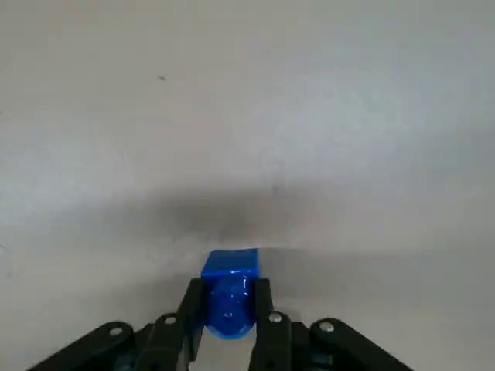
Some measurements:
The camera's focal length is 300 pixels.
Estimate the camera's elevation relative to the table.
Approximately 18 cm.
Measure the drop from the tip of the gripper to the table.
Approximately 3 cm.
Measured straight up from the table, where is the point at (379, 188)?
Approximately 0 cm.
